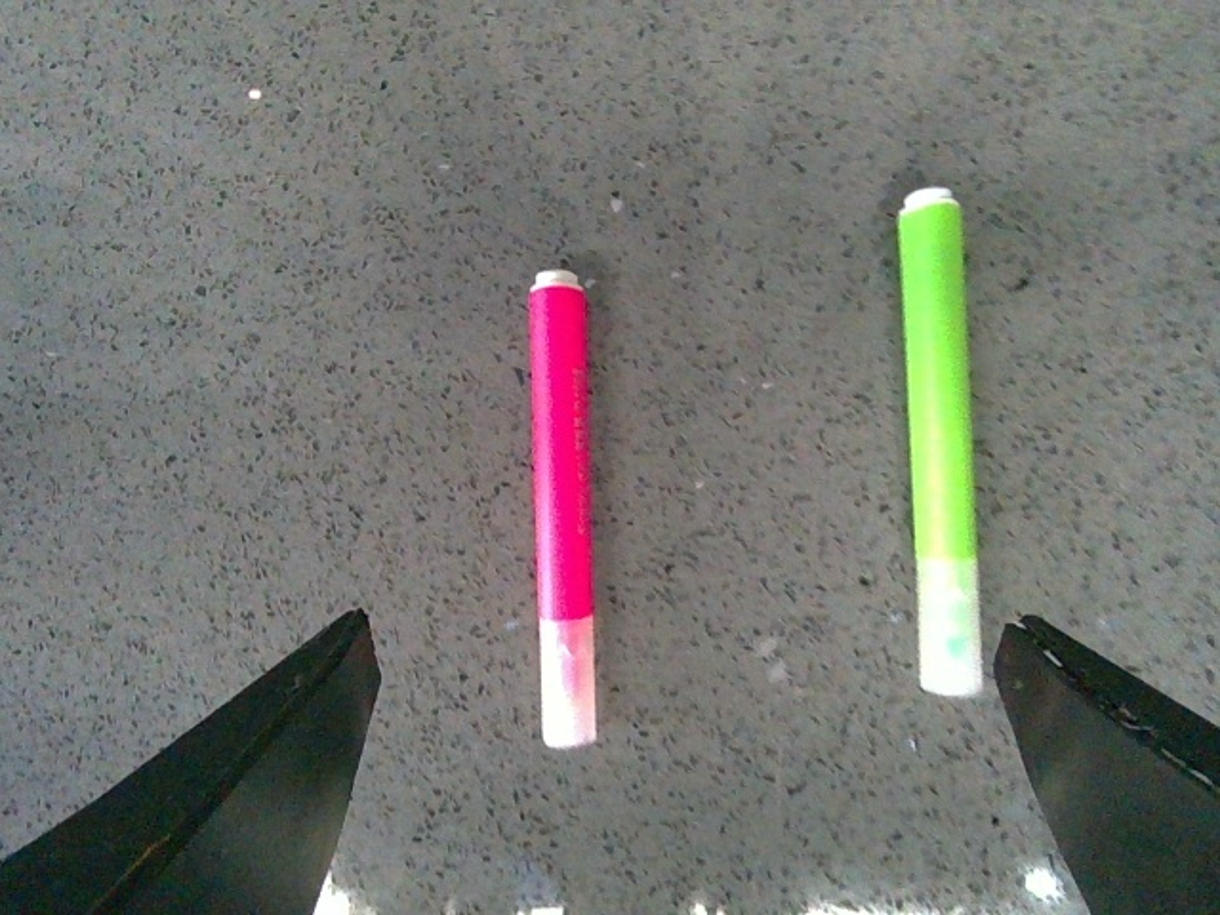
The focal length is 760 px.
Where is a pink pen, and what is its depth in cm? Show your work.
Location: (557, 296)
Edges: (557, 271), (569, 745)
Size in the image = √((569 − 557)² + (745 − 271)²) = 474 px
Real size ≈ 13.0 cm
Depth = focal length × real size / size in the image = 760 × 13.0 / 474 = 20.8 cm
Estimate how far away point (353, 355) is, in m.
0.232
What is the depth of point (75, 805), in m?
0.244
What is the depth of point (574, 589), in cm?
20.7
